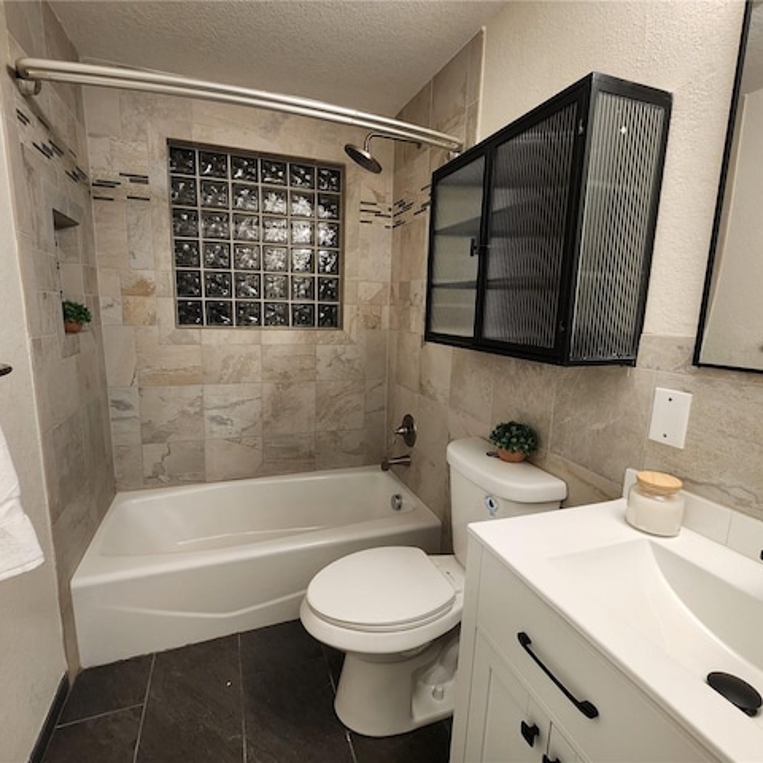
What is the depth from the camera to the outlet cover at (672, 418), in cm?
95.2
